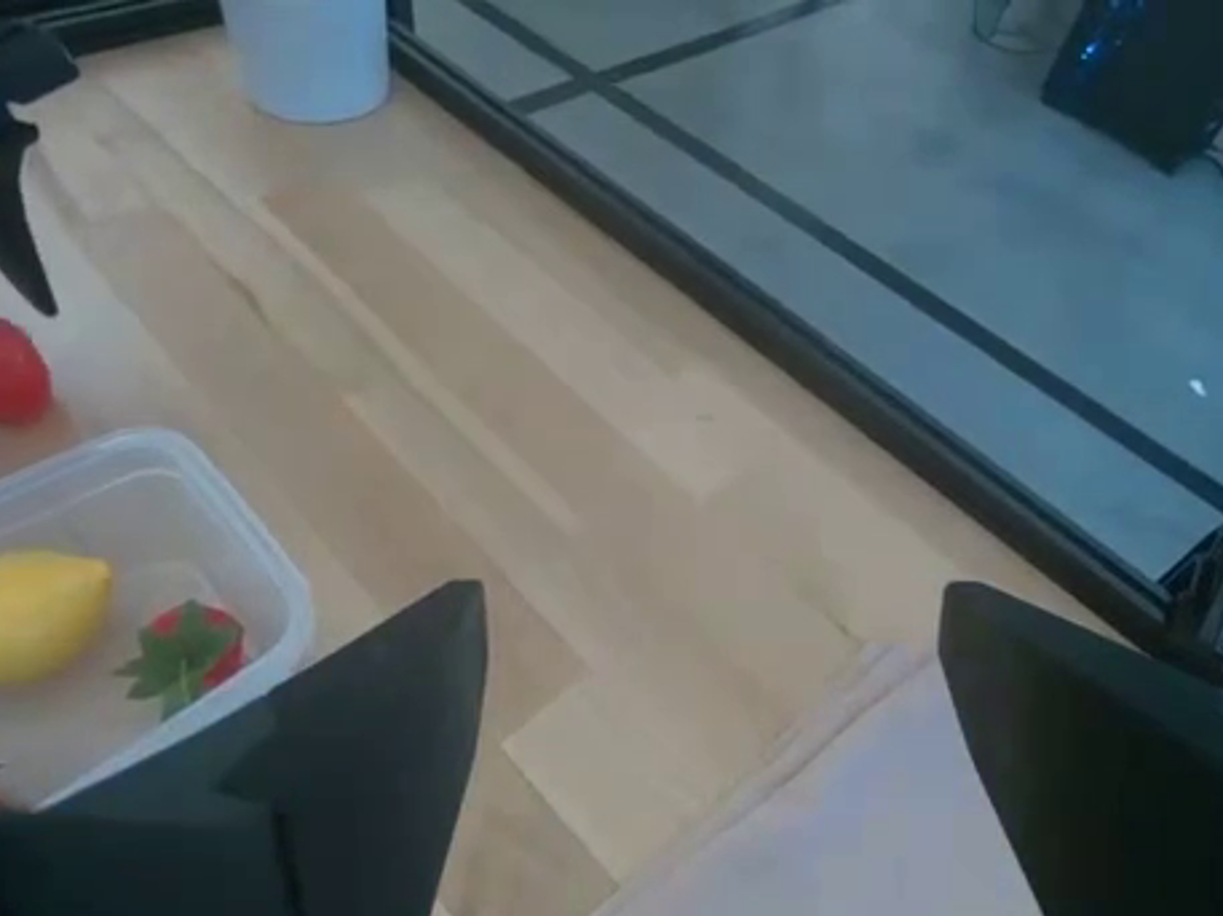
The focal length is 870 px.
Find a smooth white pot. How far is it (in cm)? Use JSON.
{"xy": [311, 41], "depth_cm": 51.9}
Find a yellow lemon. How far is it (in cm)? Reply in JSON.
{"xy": [20, 617], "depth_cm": 28.9}
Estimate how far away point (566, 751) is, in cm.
33.0
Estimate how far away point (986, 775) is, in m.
0.096
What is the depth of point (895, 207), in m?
2.221
